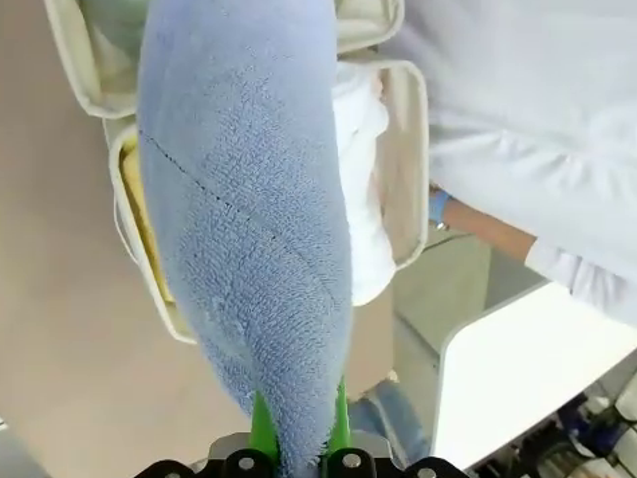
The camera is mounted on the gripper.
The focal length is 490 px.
The blue cone-folded towel @ <250, 199>: more than 0.09 m from the lens or not? Return JSON. -> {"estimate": true}
The spot at <89, 77>: more than 0.14 m from the lens or not? Return JSON. -> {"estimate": true}
The spot at <27, 179>: more than 0.32 m from the lens or not? Return JSON. -> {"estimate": true}
The spot at <87, 379>: more than 0.3 m from the lens or not? Return JSON. -> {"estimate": true}
The spot at <585, 160>: more than 0.2 m from the lens or not? Return JSON. -> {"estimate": true}
The spot at <593, 352>: more than 2 m from the lens or not? Return JSON. -> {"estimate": false}
Depth-wise, which is further back, the spot at <566, 371> or the spot at <121, 7>? Return JSON. -> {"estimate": "spot at <566, 371>"}
